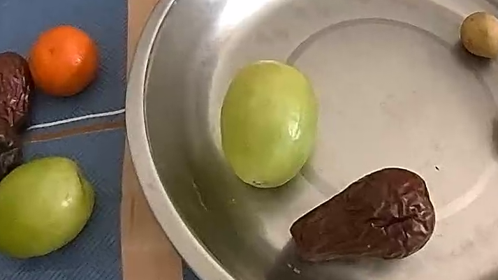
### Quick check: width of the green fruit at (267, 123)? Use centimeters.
3.7 centimeters

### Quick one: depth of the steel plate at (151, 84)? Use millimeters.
175 millimeters

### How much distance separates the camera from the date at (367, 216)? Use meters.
0.139 meters

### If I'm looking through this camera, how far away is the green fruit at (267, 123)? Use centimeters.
15.3 centimeters

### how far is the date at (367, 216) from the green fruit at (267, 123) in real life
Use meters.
0.049 meters

